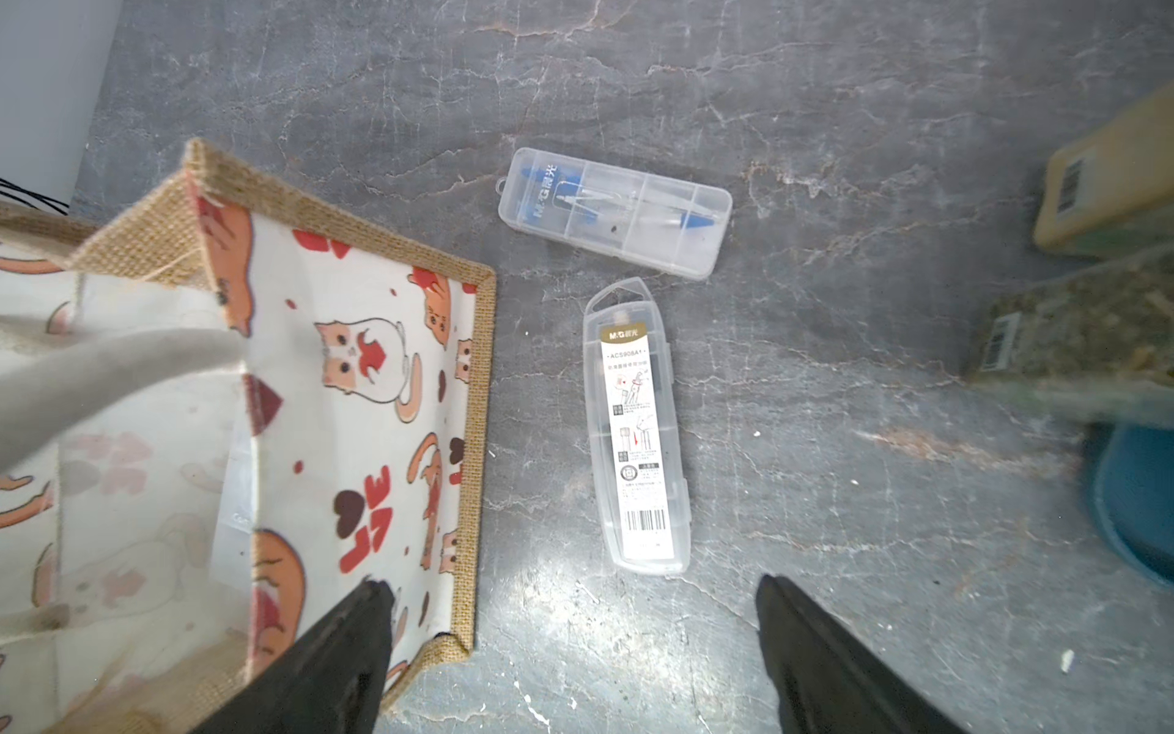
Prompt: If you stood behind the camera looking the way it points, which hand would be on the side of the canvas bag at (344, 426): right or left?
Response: Left

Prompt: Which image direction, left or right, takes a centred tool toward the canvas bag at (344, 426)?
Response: Left

